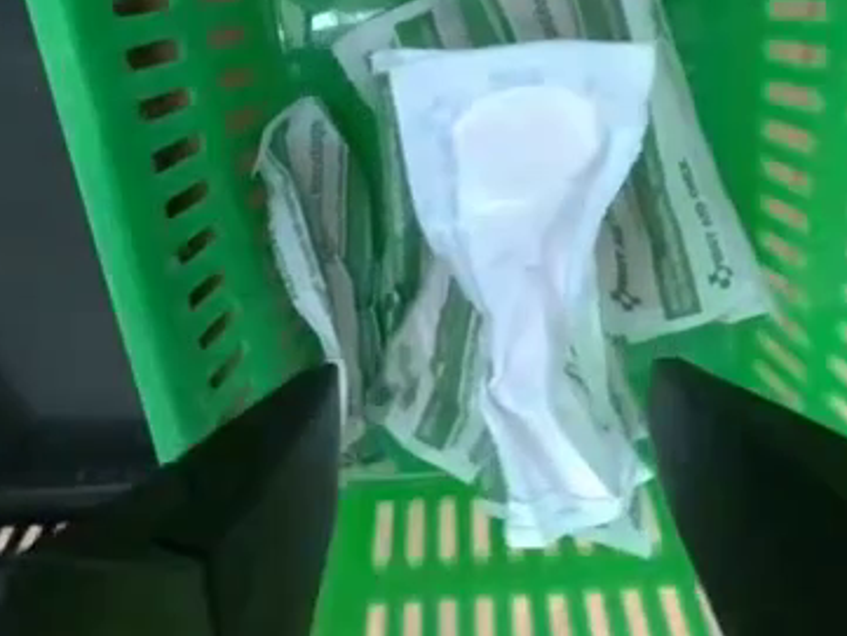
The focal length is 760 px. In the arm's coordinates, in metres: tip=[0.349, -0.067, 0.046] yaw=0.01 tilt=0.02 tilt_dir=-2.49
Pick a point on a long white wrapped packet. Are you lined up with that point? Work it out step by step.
Long white wrapped packet: pixel (524, 271)
Spot straight below the gripper: (486, 359)
Error right in the image ≈ 0.005 m
Error up in the image ≈ 0.014 m
Image right, in the arm's axes = (cos(yaw), sin(yaw)) = (cos(0.01), sin(0.01)) = (1.000, 0.010)
Image up, in the arm's axes = (-sin(yaw), cos(yaw)) = (-0.010, 1.000)
Move = error right × image right + error up × image up = 0.005 × (1.000, 0.010) + 0.014 × (-0.010, 1.000) = (0.005, 0.014) m
New position = tip + move = (0.349, -0.067) + (0.005, 0.014) = (0.354, -0.053) m
Length of the move = √(0.005² + 0.014²) = 0.015 m
Lined up (within 0.02 m)? 0.015 < 0.02, so yes
